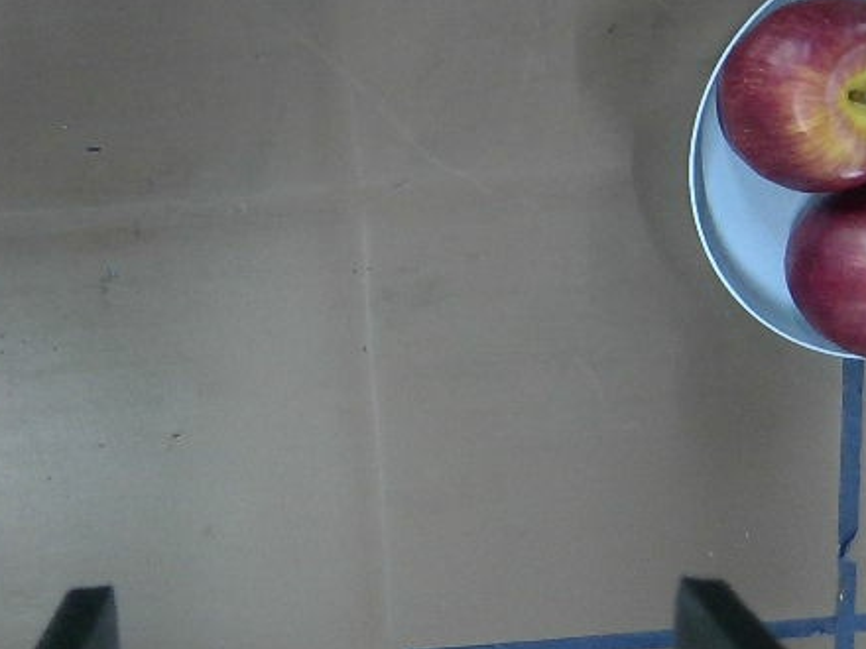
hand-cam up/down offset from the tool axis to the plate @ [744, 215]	up by 60 mm
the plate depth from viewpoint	418 mm
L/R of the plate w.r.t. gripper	right
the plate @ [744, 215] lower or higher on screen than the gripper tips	higher
